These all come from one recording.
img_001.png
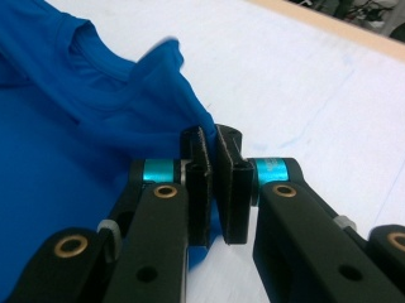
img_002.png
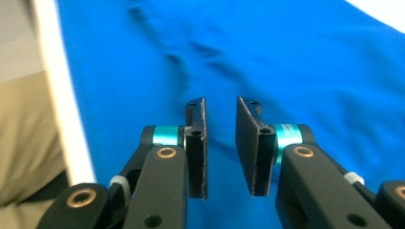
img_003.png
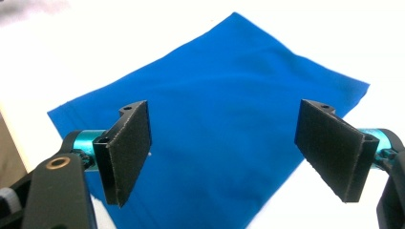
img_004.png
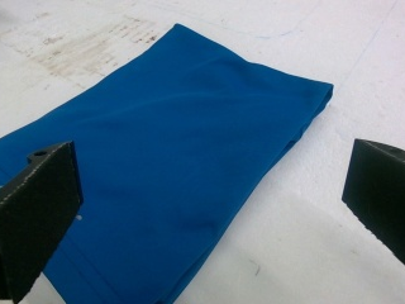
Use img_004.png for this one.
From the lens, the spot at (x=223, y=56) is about 251mm away.
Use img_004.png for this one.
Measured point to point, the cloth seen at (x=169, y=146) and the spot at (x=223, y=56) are 110mm apart.
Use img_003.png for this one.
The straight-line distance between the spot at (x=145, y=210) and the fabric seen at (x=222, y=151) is 69mm.
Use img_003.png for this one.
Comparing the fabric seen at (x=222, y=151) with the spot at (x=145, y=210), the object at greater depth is the fabric seen at (x=222, y=151).
